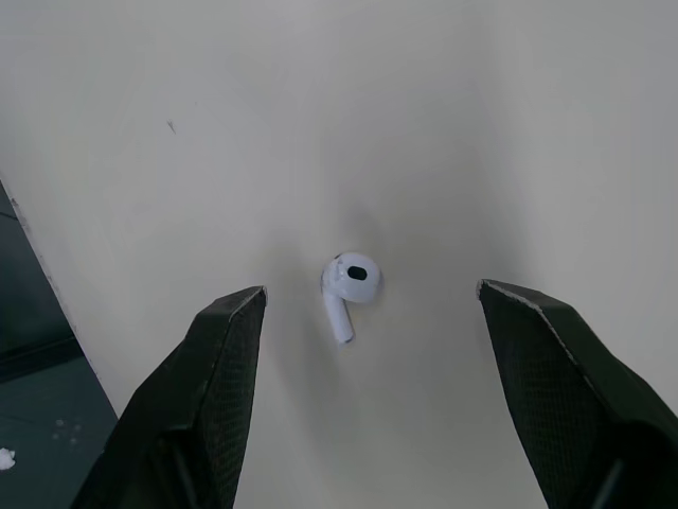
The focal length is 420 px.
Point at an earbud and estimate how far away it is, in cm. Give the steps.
Pixel: (352, 276)
Opposite edges: (329, 320), (363, 255)
Size in pixels = √((363 - 329)² + (320 - 255)²) = 73 px
Physical size ≈ 2.2 cm
Depth = focal length × physical size / size in pixels = 420 × 2.2 / 73 = 12.7 cm
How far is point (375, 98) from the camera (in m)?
0.114
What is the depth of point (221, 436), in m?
0.066
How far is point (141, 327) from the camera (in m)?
0.126
